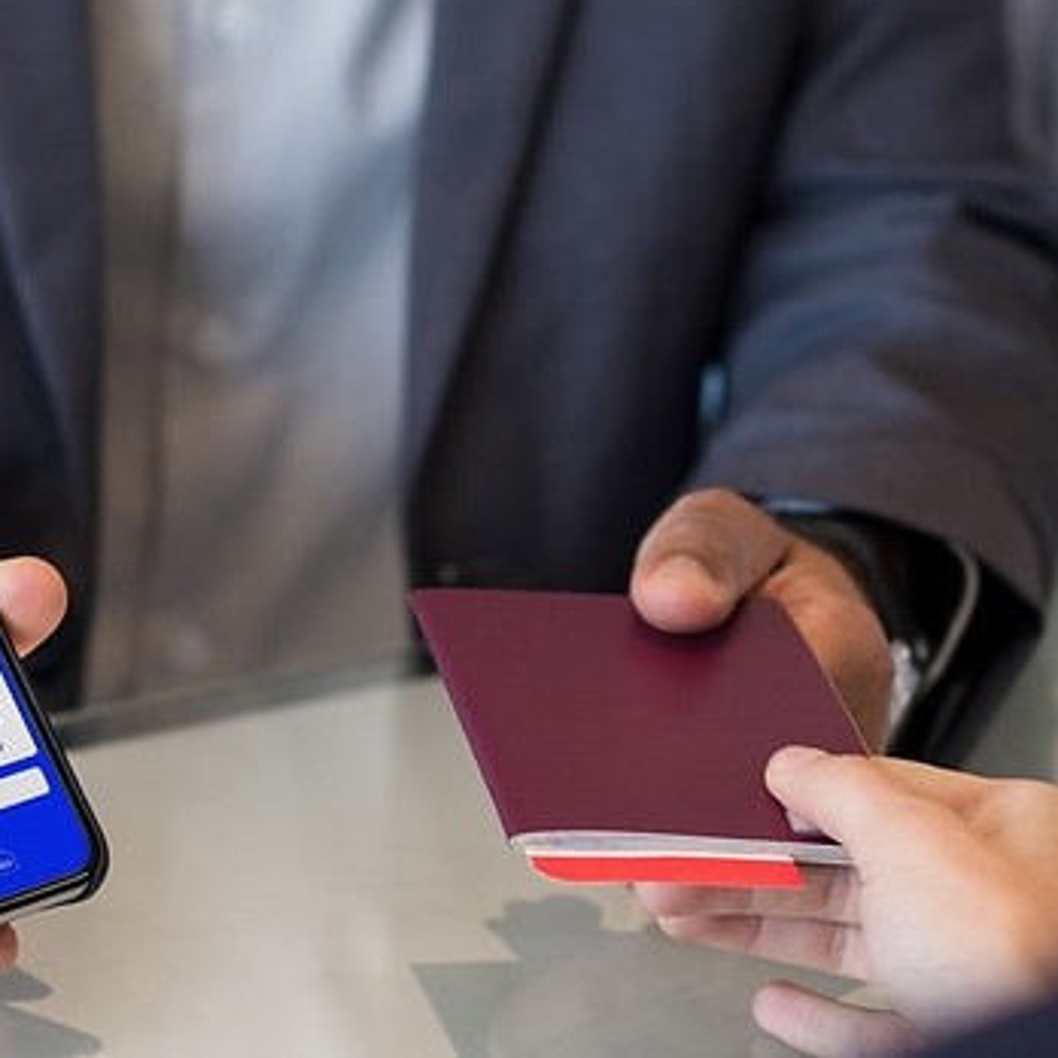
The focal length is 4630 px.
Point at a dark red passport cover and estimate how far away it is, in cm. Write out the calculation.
Position in the image: (636, 734)
Edges: (430, 649), (843, 849)
Size in the image = √((843 - 430)² + (849 - 649)²) = 459 px
True size ≈ 10.9 cm
Depth = focal length × true size / size in the image = 4630 × 10.9 / 459 = 109.9 cm
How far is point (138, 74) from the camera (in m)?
1.448
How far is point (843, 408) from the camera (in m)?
1.360
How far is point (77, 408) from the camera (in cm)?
140.0
